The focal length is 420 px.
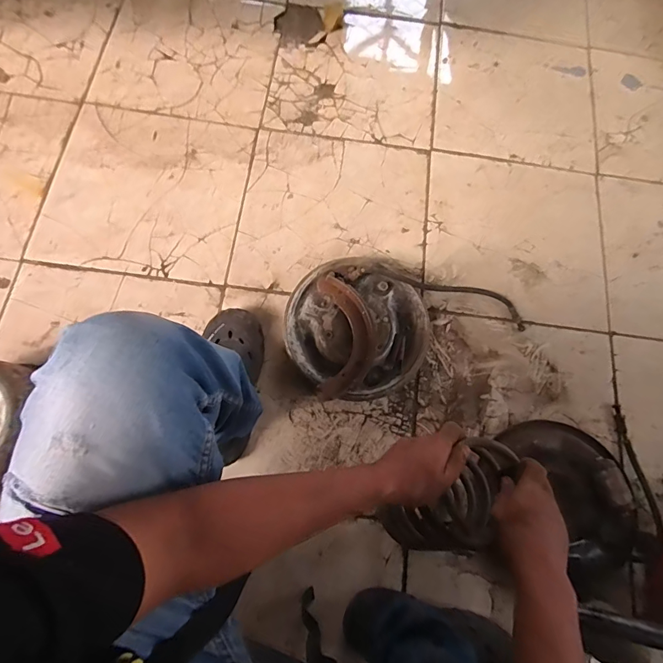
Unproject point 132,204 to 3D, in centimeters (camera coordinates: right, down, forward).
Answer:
(-42.3, -27.0, 92.0)

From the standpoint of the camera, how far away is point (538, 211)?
0.94 metres

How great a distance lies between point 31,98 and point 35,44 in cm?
15.5

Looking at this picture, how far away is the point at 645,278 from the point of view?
2.951 ft

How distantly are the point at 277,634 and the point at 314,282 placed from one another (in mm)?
603

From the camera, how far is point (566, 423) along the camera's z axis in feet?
2.60

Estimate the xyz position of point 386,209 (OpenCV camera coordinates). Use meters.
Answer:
(0.127, -0.271, 0.936)

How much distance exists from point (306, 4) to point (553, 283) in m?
0.96

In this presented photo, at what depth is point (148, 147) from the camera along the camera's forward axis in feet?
3.20

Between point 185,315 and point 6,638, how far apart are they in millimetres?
660

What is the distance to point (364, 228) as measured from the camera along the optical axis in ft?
3.03

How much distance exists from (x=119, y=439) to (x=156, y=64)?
1067mm

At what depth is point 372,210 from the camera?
0.94 m

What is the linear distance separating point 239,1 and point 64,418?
4.062 feet

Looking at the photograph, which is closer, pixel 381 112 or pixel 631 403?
pixel 631 403

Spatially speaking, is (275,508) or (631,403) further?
(631,403)

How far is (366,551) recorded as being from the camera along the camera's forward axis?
70.7cm

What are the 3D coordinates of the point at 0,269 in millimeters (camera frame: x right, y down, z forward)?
(-660, -122, 867)

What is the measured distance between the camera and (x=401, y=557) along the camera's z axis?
2.353 ft

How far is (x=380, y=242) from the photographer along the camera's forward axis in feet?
3.00

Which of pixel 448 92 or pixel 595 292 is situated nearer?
pixel 595 292

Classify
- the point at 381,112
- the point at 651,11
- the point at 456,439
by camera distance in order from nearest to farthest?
the point at 456,439 → the point at 381,112 → the point at 651,11

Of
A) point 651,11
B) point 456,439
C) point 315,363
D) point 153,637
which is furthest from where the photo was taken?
point 651,11
